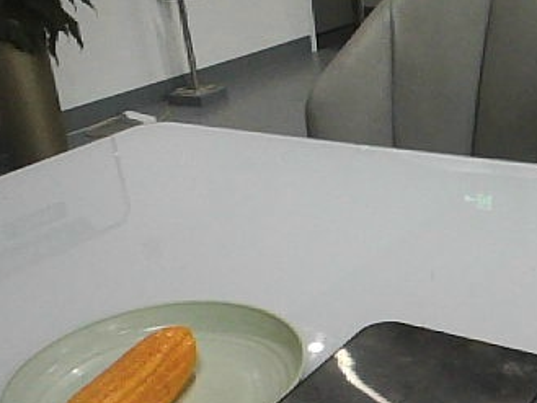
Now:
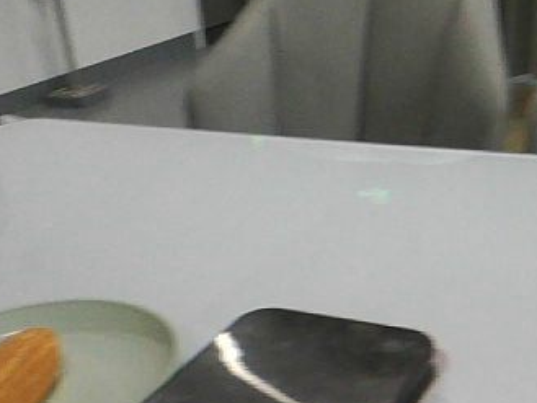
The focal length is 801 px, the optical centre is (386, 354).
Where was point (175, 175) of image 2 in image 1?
[297, 184]
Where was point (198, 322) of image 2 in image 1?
[319, 326]
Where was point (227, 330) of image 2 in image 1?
[350, 341]
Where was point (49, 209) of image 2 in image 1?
[182, 212]
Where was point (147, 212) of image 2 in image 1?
[271, 220]
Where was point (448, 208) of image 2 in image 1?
out of view
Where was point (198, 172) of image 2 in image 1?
[319, 181]
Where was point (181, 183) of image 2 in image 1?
[303, 192]
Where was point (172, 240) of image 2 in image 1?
[294, 248]
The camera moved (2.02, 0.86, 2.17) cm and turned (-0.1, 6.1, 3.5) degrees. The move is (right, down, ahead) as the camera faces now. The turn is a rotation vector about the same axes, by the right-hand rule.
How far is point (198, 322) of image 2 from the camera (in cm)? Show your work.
In image 1: (319, 326)
Lens distortion: small
Without the rotation = (319, 326) rotated by (0.1, -6.1, -3.5) degrees = (230, 331)
Disparity in x = 230 - 198 = 32 px
Pixels from centre = 230 - 386 = -156 px
Depth = (focal length * move right - pixels from centre * move ahead) / disparity = (801 * 2.02 - (-156) * 2.17) / 32 = (1618.02 - (-338.52)) / 32 = 1956.54 / 32 = 61.1 cm
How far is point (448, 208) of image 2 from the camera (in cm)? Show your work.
In image 1: out of view, so can't triangulate
Estimated depth ≈ 76.8 cm
